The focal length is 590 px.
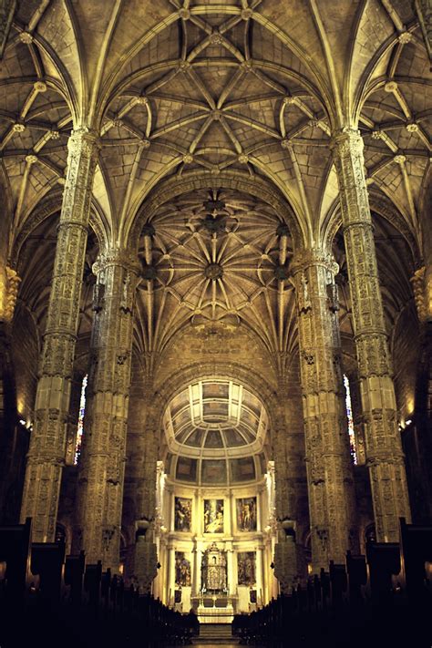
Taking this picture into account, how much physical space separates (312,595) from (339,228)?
19.7m

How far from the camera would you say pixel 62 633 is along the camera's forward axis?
5.91 m

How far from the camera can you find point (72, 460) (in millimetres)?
35094

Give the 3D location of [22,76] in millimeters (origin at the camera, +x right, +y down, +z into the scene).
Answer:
(-6604, -8454, 20000)

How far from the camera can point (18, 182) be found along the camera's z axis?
24.9m

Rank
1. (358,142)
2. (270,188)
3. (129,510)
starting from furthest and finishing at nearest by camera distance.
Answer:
(129,510), (270,188), (358,142)

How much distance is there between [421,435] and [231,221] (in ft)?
50.5

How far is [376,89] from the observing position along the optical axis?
21.0 meters

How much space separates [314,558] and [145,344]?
21454mm

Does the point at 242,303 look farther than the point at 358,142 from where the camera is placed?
Yes

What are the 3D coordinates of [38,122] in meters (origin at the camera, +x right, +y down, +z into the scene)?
(-6.84, -7.77, 22.62)

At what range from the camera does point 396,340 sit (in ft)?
111

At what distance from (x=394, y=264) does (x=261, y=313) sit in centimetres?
1071

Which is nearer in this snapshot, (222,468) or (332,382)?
(332,382)

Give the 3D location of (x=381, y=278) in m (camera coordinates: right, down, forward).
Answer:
(9.18, -2.53, 32.56)

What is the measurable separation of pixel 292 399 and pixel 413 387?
8659 mm

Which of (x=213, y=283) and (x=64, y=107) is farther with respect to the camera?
(x=213, y=283)

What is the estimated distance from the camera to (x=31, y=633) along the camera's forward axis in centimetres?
527

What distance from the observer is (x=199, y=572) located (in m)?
45.5

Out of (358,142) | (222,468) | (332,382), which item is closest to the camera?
(358,142)

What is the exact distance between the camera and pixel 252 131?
25.5 m

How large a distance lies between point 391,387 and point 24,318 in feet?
75.8

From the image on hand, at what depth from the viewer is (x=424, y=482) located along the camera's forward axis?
28.9 meters
